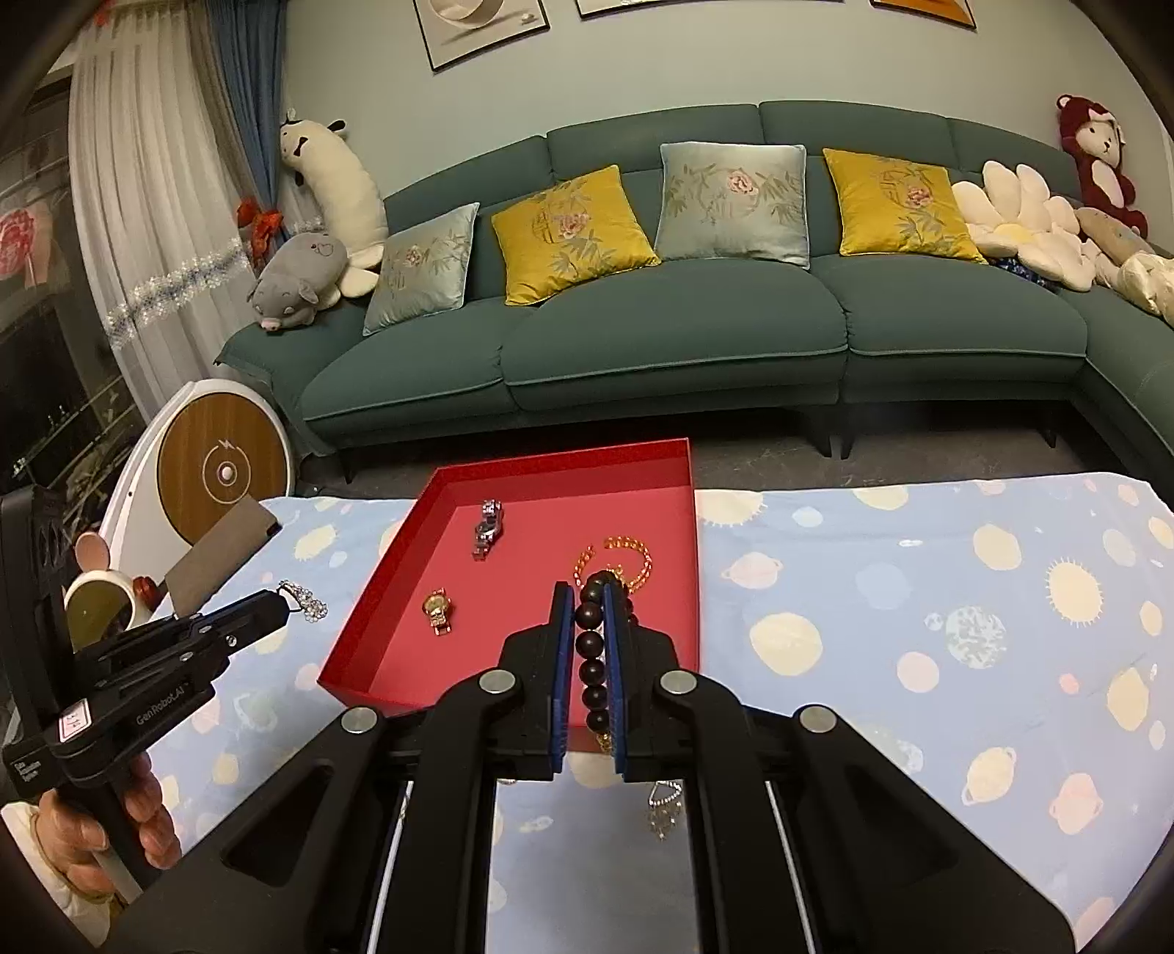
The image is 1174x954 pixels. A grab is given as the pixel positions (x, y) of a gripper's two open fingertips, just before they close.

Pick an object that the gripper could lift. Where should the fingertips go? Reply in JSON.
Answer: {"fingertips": [[467, 535], [512, 527]]}

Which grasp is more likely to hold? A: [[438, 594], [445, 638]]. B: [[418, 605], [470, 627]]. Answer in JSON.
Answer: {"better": "A", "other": "blocked"}

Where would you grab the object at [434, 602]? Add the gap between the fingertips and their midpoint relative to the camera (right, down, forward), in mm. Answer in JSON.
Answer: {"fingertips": [[419, 626], [465, 602]], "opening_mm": 43, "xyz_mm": [-113, 108, 327]}

